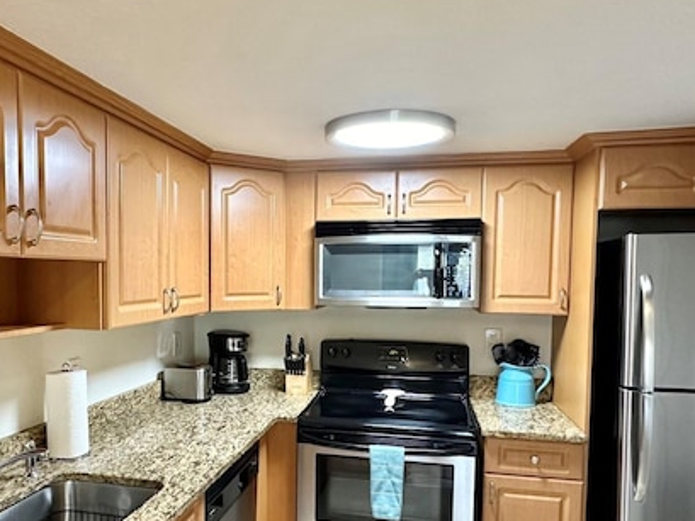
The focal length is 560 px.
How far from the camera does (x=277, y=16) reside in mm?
1250

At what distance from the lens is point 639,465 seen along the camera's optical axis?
6.82 feet

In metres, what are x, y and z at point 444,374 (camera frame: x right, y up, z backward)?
(0.49, -0.59, -2.89)

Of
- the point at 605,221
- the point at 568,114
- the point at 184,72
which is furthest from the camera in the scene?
the point at 605,221

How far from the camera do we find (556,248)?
2.61 metres

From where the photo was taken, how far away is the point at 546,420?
248 cm

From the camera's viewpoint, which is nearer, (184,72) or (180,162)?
(184,72)

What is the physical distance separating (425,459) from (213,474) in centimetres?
98

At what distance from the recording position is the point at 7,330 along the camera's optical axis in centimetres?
145

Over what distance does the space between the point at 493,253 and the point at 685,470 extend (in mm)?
1115

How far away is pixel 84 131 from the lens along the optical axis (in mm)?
1661

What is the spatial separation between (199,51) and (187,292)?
1184 millimetres

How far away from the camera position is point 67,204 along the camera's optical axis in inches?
61.6

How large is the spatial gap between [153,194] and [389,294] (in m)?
1.14

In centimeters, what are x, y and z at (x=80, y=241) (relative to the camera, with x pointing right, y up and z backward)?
(-81, 6, -163)

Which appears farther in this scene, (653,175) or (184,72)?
(653,175)

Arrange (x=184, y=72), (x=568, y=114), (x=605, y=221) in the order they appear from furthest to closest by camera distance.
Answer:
1. (x=605, y=221)
2. (x=568, y=114)
3. (x=184, y=72)

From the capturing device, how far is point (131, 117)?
75.0 inches

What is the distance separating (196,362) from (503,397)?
62.7 inches

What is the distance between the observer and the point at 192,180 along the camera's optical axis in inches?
95.3

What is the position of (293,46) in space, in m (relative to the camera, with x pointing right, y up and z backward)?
(-0.14, 0.52, -1.41)

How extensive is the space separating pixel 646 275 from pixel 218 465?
64.3 inches

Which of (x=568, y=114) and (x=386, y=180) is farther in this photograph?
(x=386, y=180)
